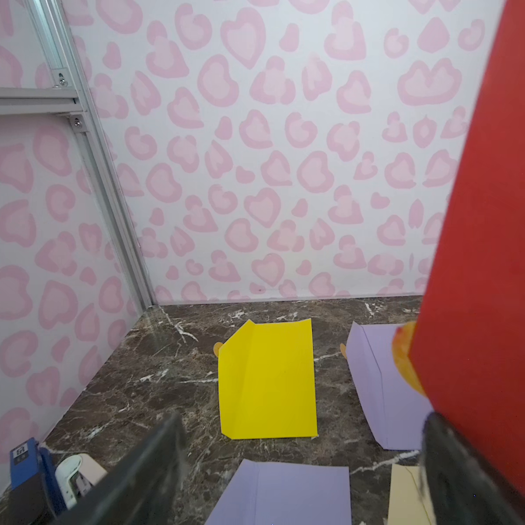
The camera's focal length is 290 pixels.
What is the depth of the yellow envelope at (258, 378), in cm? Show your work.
Actual size ~ 14.1 cm
Edge pixels: (218, 380), (313, 377)
Size in the image = sqrt((313 - 218)**2 + (380 - 377)**2) = 95 px
Distance from the camera = focal length * actual size / size in the image = 290 * 14.1 / 95 = 43.0 cm
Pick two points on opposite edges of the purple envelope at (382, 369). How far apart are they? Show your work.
Actual size ~ 20.3 cm
Edge pixels: (366, 325), (412, 449)
Size in the image = sqrt((412 - 366)**2 + (449 - 325)**2) = 132 px
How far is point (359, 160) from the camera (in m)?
0.54
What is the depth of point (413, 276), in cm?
62.9
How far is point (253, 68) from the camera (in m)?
0.48
